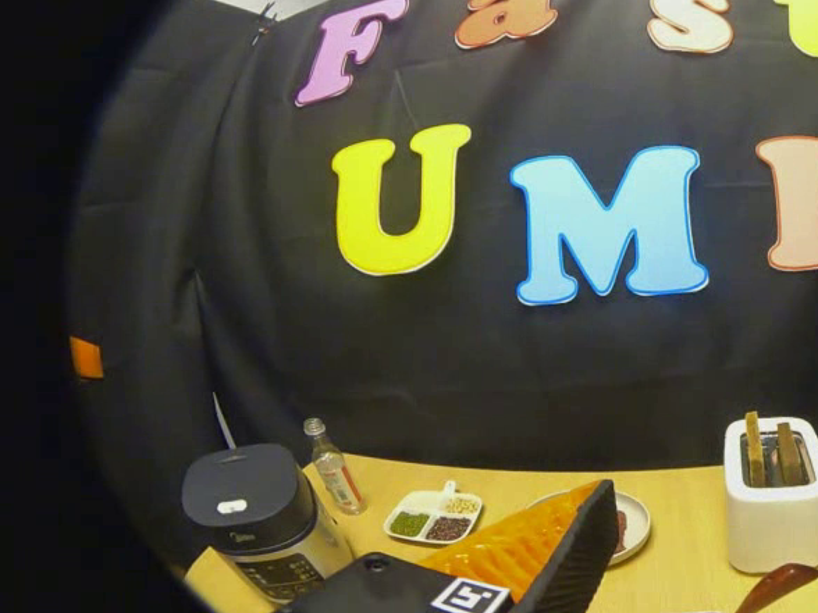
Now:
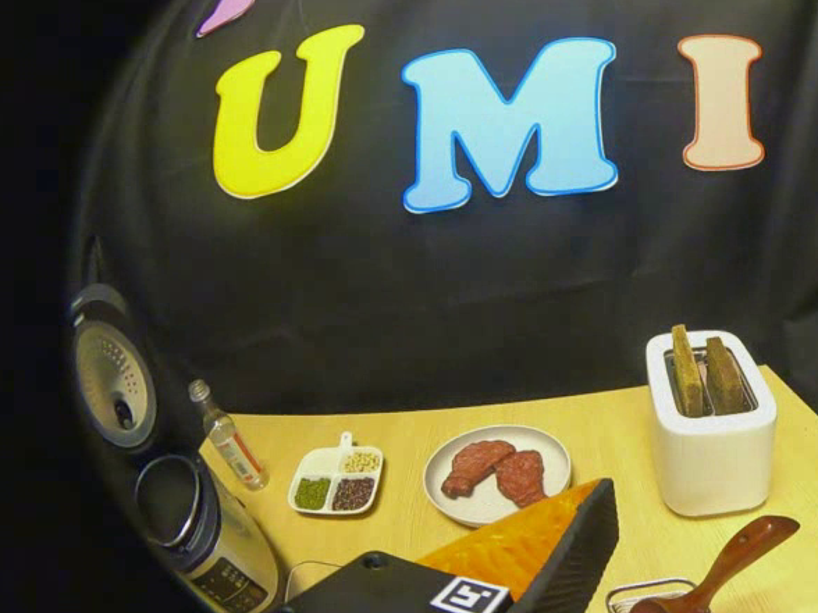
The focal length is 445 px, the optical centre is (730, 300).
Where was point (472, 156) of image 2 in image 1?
[577, 256]
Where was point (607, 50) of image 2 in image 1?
[691, 158]
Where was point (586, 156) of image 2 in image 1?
[679, 260]
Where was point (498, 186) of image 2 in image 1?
[602, 286]
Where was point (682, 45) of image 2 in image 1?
[759, 148]
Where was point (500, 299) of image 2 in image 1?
[602, 382]
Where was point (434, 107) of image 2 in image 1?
[541, 210]
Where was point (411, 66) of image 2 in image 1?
[517, 169]
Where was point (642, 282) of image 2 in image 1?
[732, 375]
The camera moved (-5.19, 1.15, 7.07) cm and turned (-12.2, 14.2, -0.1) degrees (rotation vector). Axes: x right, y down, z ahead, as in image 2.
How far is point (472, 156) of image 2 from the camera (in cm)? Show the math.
Match in image 1: (577, 256)
Lens distortion: too large to triangulate
Depth by eye ≈ 55.8 cm
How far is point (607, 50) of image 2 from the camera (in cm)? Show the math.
Match in image 1: (691, 158)
Lens distortion: too large to triangulate
Depth by eye ≈ 61.2 cm
